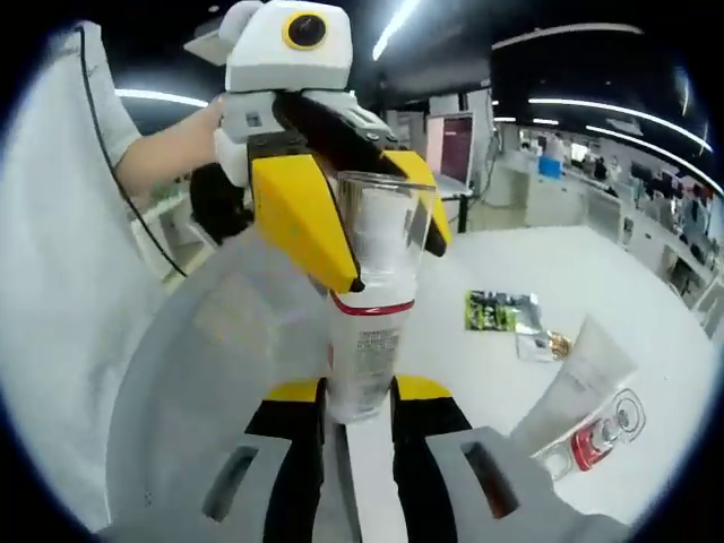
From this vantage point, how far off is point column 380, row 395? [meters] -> 0.096m or so.
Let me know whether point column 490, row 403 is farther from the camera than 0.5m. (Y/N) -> N
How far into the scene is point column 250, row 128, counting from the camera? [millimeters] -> Around 80mm.
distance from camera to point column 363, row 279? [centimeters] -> Depth: 7.0cm.
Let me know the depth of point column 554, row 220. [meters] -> 1.959m from the camera.
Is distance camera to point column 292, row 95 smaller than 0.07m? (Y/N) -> N
